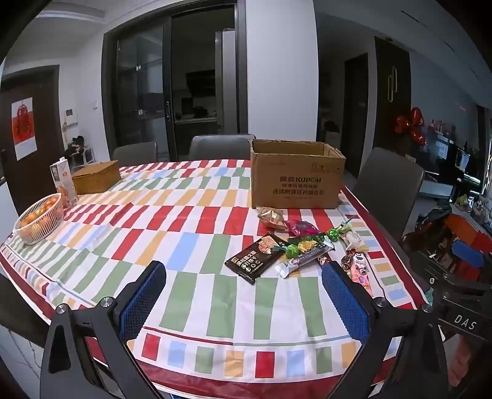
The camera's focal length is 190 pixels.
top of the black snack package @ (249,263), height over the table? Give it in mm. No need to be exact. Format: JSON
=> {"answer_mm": 15}
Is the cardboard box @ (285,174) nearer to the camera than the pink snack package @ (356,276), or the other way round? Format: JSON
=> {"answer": "pink snack package"}
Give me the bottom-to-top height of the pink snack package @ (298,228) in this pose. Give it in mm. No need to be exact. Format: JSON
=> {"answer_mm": 30}
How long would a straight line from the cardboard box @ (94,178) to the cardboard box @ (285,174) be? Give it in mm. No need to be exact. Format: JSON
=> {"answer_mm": 734}
